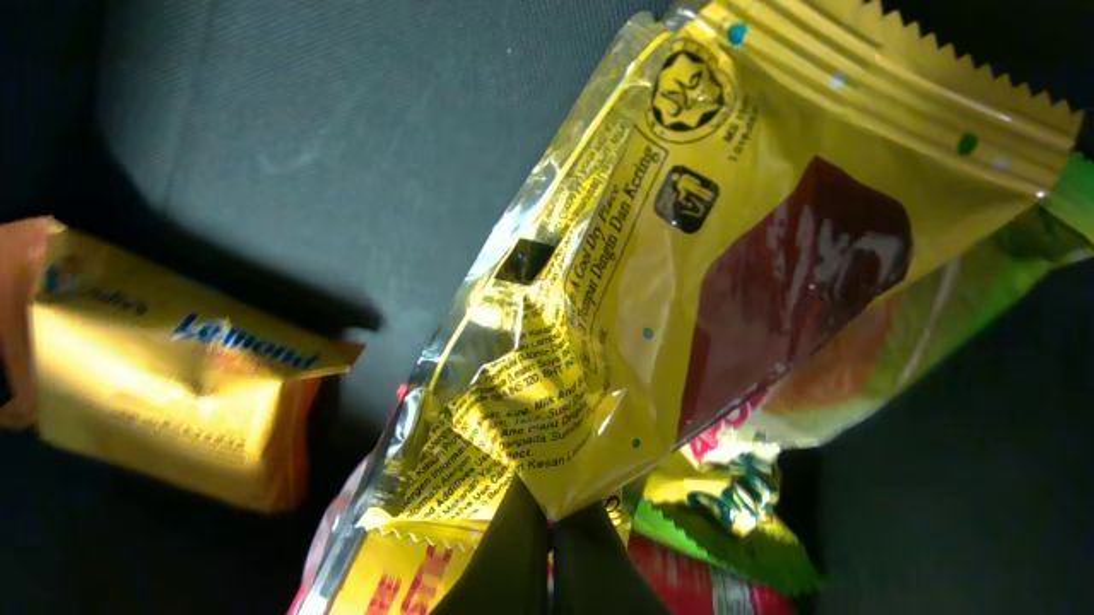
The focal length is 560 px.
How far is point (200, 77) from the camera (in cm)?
11.5
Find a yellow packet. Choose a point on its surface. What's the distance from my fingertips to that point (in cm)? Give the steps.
Where the fingertips would meet: at (540, 508), depth ≈ 9.5 cm
Yellow packet: at (176, 385), depth ≈ 12.0 cm
Ahead = object depth - fingertip depth = 12.0 - 9.5 = 2.5 cm
Right of the fingertips ≈ -7.9 cm
Down from the fingertips ≈ -1.7 cm
Straight-line distance = sqrt(ahead^2 + right^2 + down^2) = sqrt(2.5^2 + (-7.9)^2 + (-1.7)^2) = 8.5 cm
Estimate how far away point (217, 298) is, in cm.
13.2
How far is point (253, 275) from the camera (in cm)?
13.5
